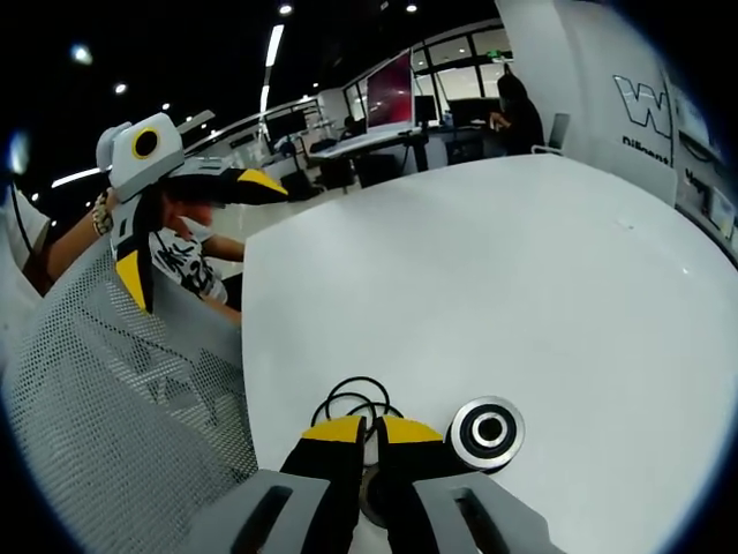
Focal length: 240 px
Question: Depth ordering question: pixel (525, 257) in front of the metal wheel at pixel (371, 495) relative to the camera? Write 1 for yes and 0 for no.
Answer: 0

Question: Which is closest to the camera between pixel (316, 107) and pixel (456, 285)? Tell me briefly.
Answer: Going with pixel (456, 285).

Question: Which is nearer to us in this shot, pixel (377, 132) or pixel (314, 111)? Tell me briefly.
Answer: Pixel (377, 132).

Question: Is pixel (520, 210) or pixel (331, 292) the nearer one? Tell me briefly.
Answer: Pixel (331, 292) is in front.

